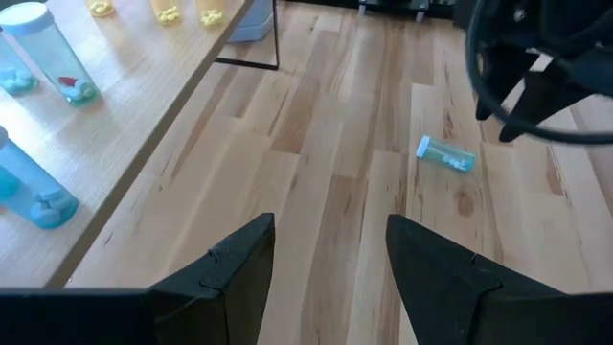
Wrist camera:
With the white cap at pixel (26, 17) as the fixed target, is the pale blue bottle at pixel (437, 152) moved down or up in the image?
up
If the white cap at pixel (26, 17) were picked up and set down at the pale blue bottle, which way would it have moved across the image: left or right?
right
The white cap at pixel (26, 17) is the goal; which way does the pale blue bottle move relative to the camera: farther or closer?
closer
